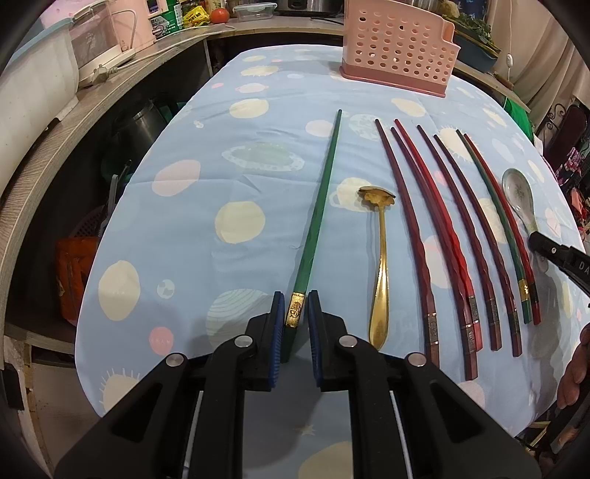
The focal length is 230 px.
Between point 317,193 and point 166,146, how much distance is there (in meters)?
0.173

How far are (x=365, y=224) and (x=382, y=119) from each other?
149mm

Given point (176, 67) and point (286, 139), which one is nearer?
point (286, 139)

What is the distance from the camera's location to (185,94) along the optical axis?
21.58 inches

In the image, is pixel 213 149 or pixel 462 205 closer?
pixel 462 205

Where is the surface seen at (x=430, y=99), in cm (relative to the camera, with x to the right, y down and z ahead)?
(21.0, -21.7, 25.7)

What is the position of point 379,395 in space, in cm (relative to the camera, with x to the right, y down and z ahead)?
(2.2, 4.2, 4.6)

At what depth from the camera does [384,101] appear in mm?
239

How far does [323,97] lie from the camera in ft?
0.782

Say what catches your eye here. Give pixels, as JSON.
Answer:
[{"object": "wooden counter", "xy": [73, 121]}, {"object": "red tomato", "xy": [221, 15]}]

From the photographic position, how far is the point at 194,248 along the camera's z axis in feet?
0.472

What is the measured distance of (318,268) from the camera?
137mm

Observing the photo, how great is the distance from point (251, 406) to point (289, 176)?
0.161m

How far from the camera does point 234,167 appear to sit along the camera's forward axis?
0.178 meters

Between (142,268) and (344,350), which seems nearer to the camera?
(344,350)

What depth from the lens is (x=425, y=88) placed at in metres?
0.263

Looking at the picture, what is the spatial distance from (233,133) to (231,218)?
0.103 m

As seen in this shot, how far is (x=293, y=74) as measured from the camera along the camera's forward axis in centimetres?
27.7
